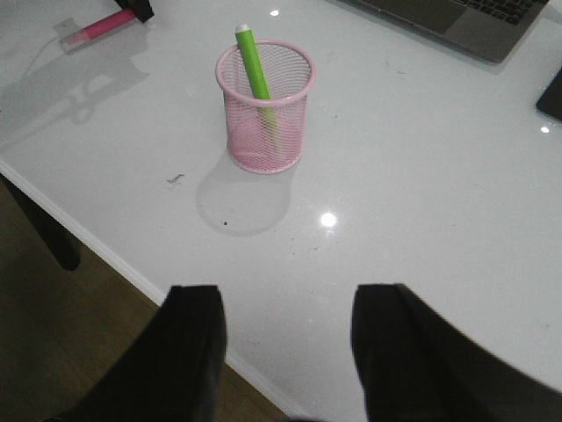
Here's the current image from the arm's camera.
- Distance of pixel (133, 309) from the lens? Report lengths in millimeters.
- around 1188 mm
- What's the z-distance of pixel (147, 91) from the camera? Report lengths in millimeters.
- around 515 mm
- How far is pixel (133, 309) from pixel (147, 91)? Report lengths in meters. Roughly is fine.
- around 0.83 m
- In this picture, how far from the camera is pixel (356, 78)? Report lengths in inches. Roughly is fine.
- around 21 in
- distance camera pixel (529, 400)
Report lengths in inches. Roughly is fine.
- around 3 in
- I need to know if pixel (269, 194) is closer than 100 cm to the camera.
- yes
